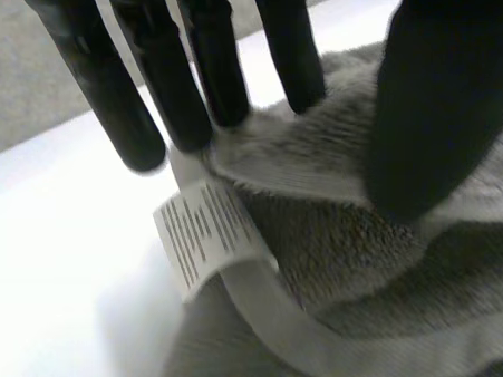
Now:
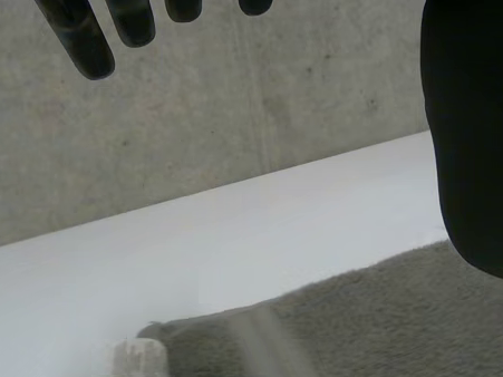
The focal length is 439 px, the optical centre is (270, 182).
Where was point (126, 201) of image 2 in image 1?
[14, 132]
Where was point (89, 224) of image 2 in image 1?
out of view
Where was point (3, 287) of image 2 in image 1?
out of view
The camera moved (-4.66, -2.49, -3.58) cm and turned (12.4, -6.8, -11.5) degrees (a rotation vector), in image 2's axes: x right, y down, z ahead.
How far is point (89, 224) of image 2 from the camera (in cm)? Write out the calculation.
In image 1: out of view, so can't triangulate
Depth ≈ 62.8 cm
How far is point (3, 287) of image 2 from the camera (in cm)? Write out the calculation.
In image 1: out of view, so can't triangulate
Depth ≈ 47.6 cm
